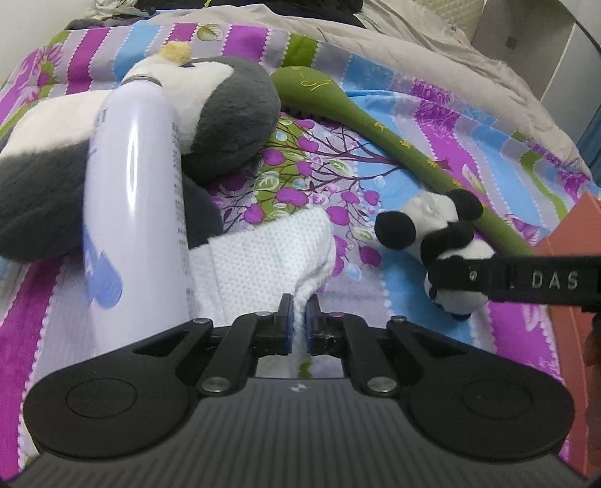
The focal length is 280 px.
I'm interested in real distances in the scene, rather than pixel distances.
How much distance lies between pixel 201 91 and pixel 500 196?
38.5 cm

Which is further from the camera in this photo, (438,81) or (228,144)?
(438,81)

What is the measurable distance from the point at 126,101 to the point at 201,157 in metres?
0.075

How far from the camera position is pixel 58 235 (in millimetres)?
129

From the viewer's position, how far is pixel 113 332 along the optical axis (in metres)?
0.097

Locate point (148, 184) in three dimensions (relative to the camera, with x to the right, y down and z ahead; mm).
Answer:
(-74, -26, 123)

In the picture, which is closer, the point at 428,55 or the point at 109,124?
the point at 109,124

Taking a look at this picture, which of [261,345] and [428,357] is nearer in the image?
[428,357]

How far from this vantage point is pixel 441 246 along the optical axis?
178 millimetres

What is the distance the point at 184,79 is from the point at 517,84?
1.170 metres

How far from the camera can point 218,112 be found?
0.600 ft

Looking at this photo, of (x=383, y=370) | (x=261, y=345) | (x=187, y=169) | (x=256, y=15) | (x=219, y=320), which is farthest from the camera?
(x=256, y=15)

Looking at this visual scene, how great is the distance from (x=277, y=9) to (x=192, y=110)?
633mm

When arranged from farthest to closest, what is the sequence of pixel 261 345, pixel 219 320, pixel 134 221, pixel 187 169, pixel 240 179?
pixel 240 179 > pixel 187 169 > pixel 219 320 > pixel 134 221 > pixel 261 345

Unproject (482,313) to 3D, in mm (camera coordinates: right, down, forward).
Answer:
(162, 68, 205)

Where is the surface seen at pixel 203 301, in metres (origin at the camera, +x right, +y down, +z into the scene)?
(-0.053, 0.036, 0.145)

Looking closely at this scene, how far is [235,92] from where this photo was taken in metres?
0.191

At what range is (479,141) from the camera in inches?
15.60

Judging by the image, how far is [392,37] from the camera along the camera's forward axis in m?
0.448

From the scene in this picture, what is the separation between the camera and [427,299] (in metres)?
0.205

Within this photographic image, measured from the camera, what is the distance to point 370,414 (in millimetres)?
48

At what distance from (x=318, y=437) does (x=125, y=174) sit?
135 millimetres

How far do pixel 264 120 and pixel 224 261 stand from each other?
4.84 inches
